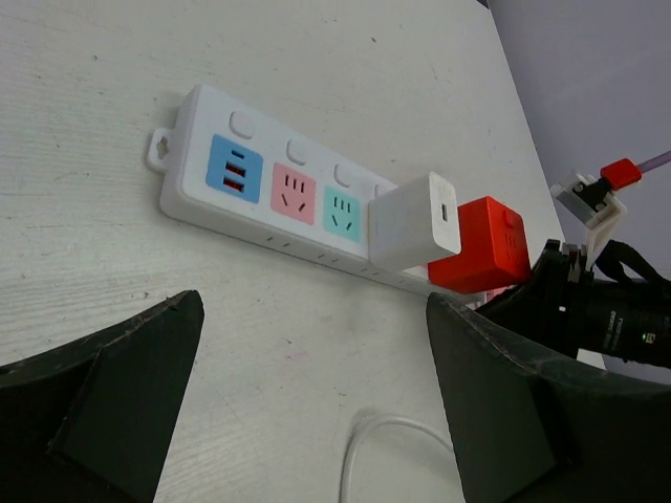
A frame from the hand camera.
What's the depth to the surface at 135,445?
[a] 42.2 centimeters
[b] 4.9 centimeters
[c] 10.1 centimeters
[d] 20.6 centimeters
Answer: [c] 10.1 centimeters
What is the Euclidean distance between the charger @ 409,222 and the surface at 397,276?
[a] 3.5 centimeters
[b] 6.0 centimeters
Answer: [b] 6.0 centimeters
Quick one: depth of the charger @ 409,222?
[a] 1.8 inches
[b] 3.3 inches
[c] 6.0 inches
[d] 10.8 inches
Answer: [d] 10.8 inches
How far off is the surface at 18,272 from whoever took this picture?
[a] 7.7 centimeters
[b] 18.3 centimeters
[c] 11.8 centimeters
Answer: [b] 18.3 centimeters
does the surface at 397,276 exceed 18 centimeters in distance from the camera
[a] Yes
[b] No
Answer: [a] Yes
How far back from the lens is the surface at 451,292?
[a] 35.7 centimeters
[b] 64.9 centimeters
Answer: [a] 35.7 centimeters
